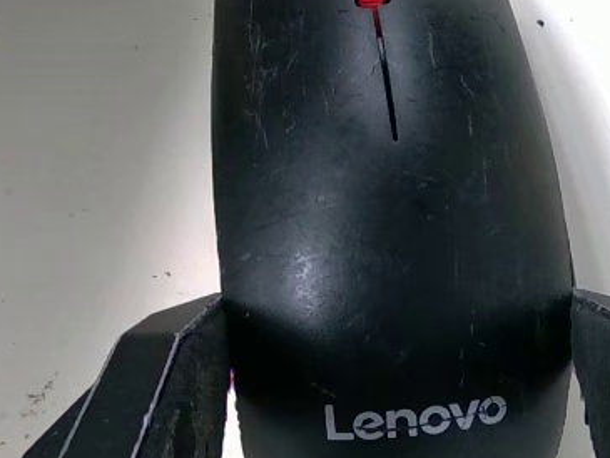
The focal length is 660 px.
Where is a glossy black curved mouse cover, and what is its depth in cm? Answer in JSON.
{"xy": [396, 279], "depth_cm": 9.6}
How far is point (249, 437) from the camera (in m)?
0.10
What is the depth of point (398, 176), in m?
0.10
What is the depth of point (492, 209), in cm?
10.3
